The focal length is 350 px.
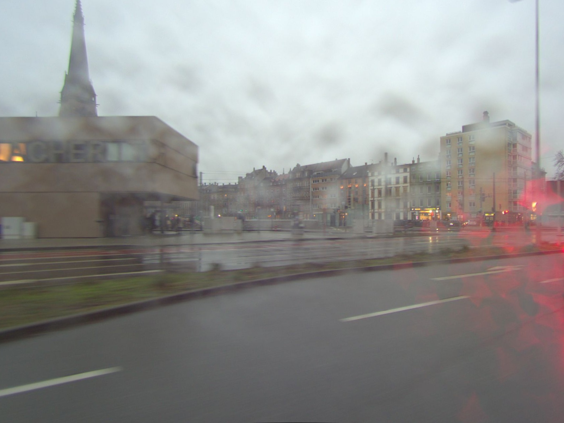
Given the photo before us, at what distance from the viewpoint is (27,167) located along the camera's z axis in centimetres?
2294

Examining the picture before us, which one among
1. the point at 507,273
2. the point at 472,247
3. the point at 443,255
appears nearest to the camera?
the point at 507,273

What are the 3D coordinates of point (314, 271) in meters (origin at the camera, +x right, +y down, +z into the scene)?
(0.79, 1.39, 8.34)

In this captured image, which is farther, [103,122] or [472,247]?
[103,122]

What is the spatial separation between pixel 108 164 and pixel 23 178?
18.1ft

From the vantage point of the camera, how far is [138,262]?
24.6m

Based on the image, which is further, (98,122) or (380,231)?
(380,231)

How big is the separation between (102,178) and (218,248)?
11.4m

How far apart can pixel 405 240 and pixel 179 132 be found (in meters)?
19.6

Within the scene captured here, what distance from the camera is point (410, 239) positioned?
2759 cm

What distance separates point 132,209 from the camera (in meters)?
27.2

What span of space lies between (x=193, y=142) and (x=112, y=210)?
30.3ft

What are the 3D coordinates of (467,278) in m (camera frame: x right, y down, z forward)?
(4.24, 1.47, 7.71)

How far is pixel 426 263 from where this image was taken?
10.2 metres

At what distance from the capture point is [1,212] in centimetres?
2310

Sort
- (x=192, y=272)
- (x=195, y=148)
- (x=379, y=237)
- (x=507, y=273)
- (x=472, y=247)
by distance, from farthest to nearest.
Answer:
(x=195, y=148)
(x=379, y=237)
(x=472, y=247)
(x=507, y=273)
(x=192, y=272)

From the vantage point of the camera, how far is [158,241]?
19652 mm

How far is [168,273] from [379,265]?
548 cm

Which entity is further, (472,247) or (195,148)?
(195,148)

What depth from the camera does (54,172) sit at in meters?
23.0

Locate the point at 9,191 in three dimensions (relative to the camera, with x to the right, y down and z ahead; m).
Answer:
(-17.35, -1.19, 23.01)

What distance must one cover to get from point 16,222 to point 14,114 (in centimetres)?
664

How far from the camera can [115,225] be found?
2462 centimetres
